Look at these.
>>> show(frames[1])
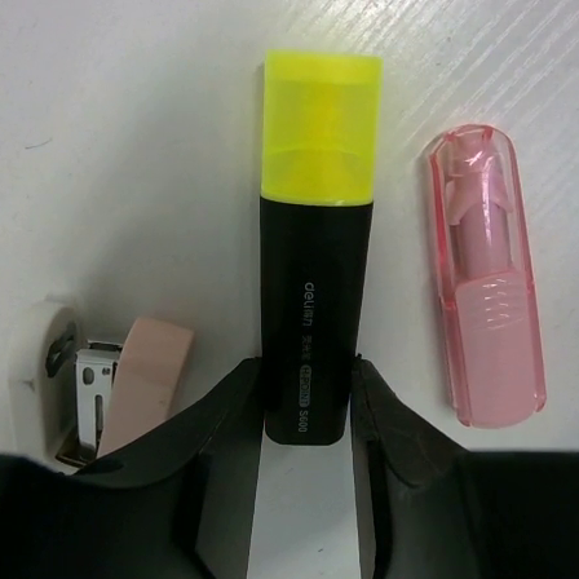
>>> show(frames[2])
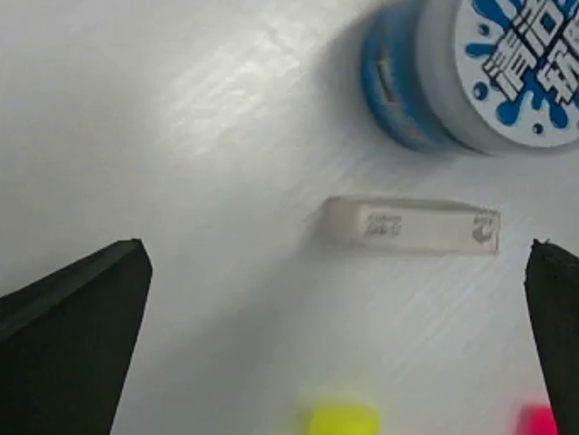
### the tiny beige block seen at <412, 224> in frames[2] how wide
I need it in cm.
1.7 centimetres

